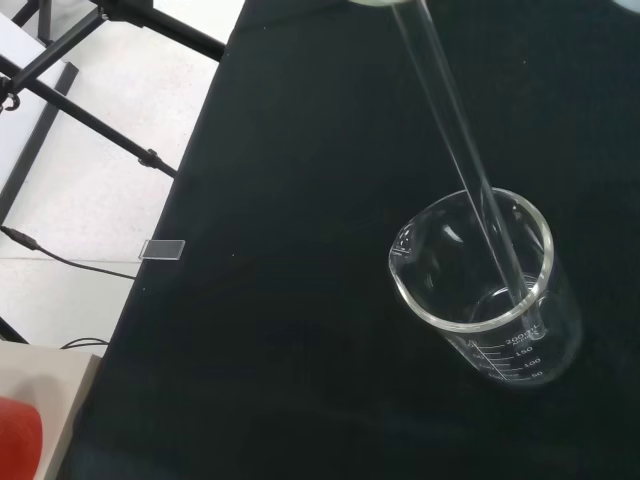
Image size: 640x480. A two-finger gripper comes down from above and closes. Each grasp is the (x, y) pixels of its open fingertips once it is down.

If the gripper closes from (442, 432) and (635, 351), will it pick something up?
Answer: No

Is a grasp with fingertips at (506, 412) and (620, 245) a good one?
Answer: No

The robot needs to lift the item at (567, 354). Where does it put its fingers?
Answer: [[404, 332], [572, 227]]

